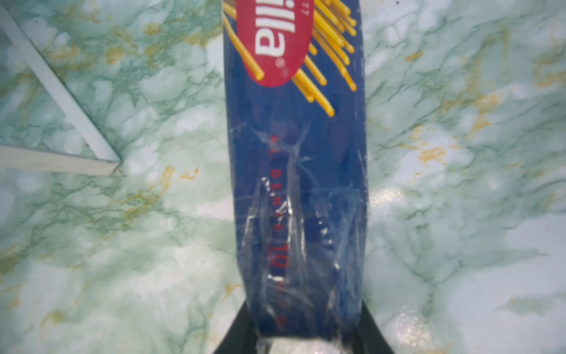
Question: camera to pixel column 69, row 50 distance pls
A rough figure will do.
Answer: 0.16 m.

Question: Could you check which is nearer to the camera, pixel column 235, row 88 or pixel column 217, row 126?
Answer: Pixel column 235, row 88.

Question: what depth is pixel column 508, row 248 at
A rough figure will do.
Answer: 0.10 m.

Question: How much is the distance from pixel column 235, row 88 to pixel column 438, row 155? A rough figure will do.
Answer: 0.11 m.

Question: Pixel column 509, row 111 or pixel column 93, row 302, which one's closer?
Answer: Pixel column 509, row 111.

Question: What's the camera's distance to pixel column 438, row 155? A rough figure will do.
Answer: 0.11 m.

